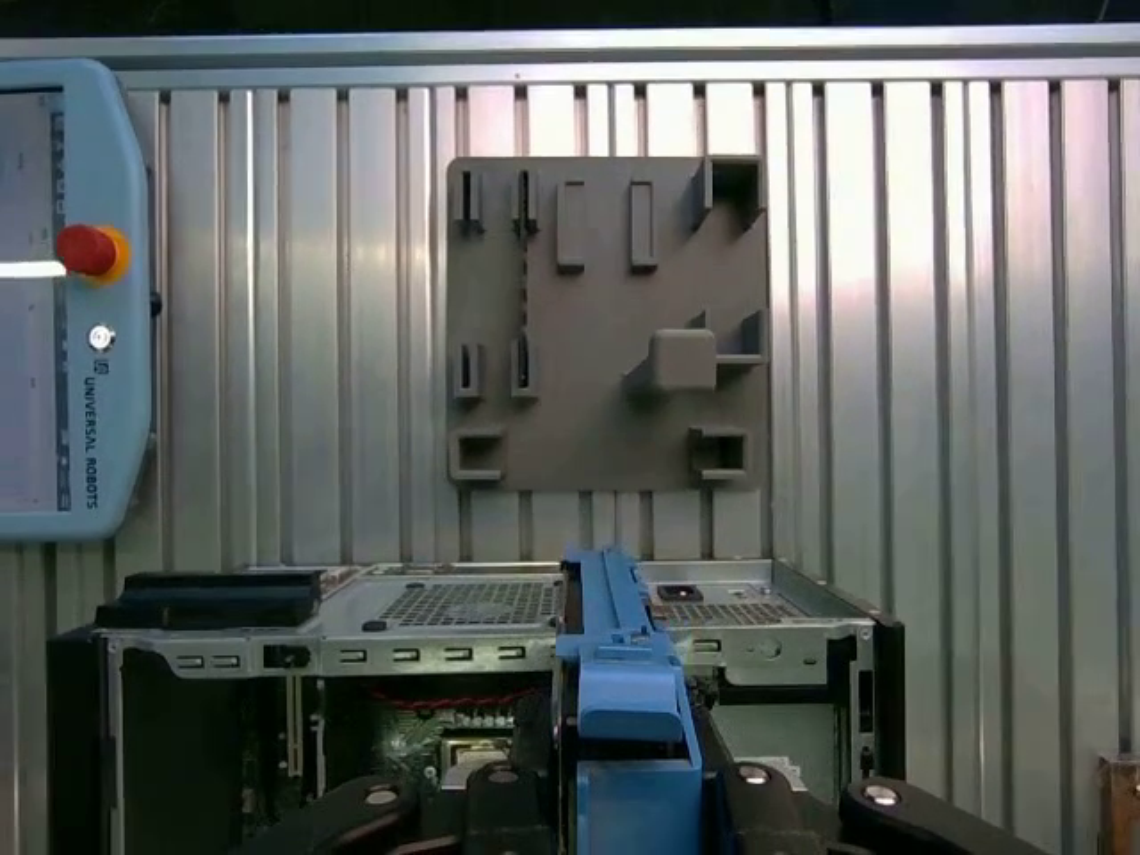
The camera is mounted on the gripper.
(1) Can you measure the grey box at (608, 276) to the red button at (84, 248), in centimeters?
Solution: 30.8 cm
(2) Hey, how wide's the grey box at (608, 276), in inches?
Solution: 7.8 in
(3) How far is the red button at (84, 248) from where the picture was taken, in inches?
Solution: 15.8 in
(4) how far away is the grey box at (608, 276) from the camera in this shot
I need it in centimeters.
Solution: 45.3 cm
